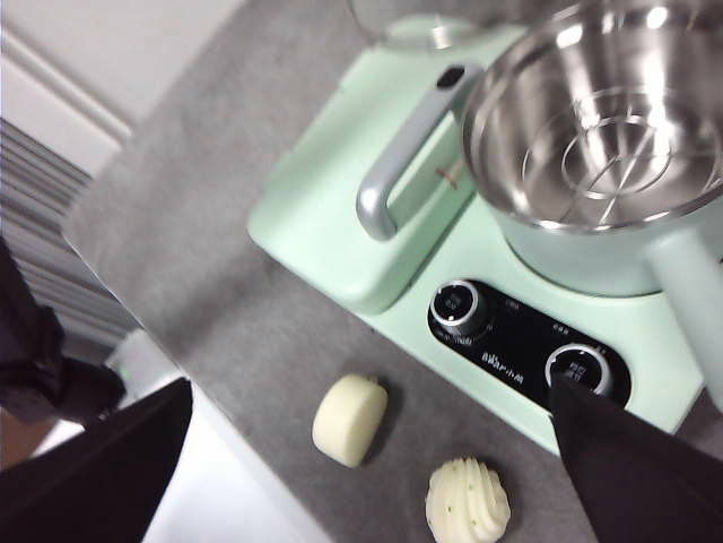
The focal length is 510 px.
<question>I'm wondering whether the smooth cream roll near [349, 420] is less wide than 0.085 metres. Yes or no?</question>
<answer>Yes.</answer>
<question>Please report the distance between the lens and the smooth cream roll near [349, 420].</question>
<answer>0.368 metres.</answer>
